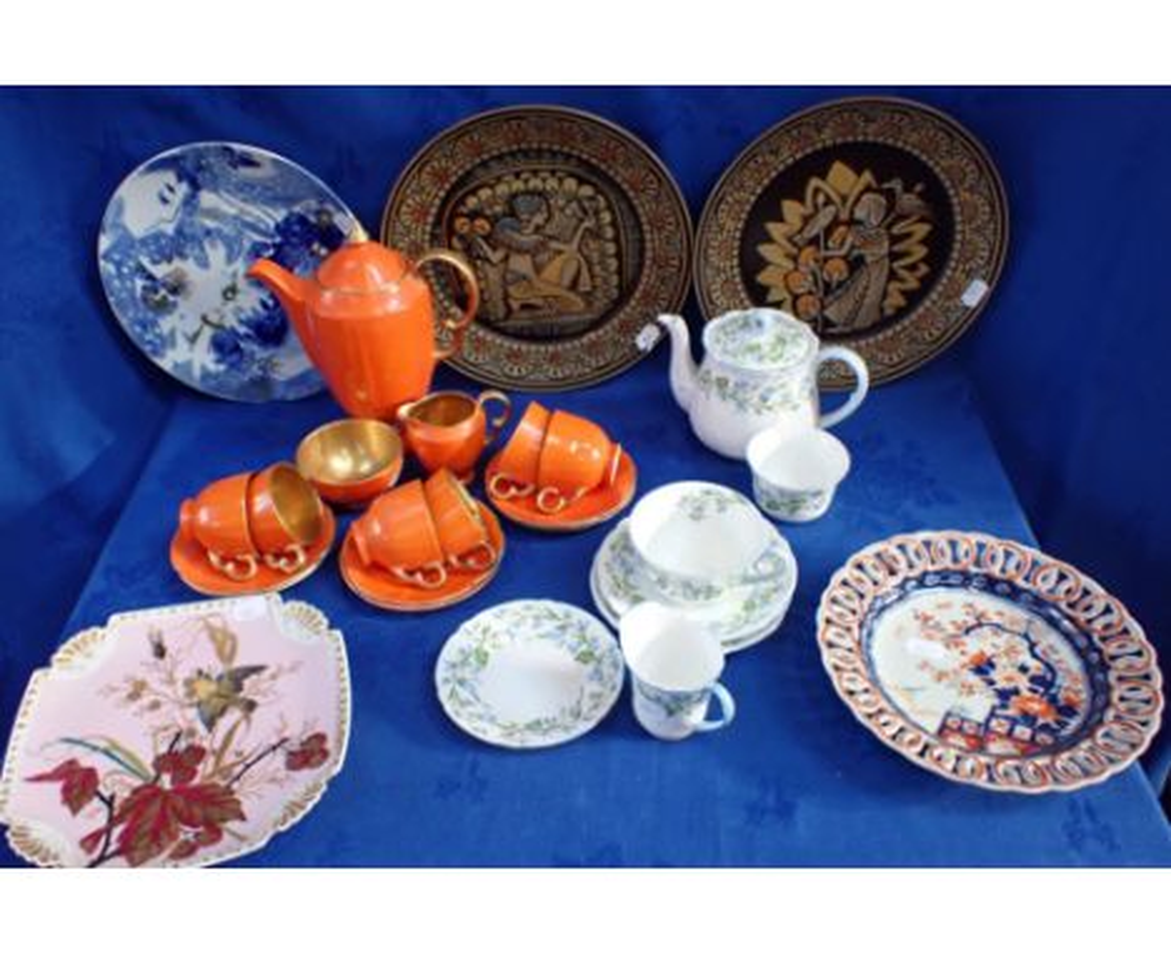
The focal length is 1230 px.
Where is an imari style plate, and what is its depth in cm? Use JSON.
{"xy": [989, 661], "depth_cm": 96.7}
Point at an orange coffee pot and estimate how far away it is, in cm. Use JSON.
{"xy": [371, 321], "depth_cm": 104.1}
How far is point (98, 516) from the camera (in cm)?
120.1
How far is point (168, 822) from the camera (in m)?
0.89
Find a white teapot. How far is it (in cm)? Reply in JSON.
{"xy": [751, 376], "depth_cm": 106.4}
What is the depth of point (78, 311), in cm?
115.0
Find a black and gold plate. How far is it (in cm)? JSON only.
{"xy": [859, 231], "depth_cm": 115.5}
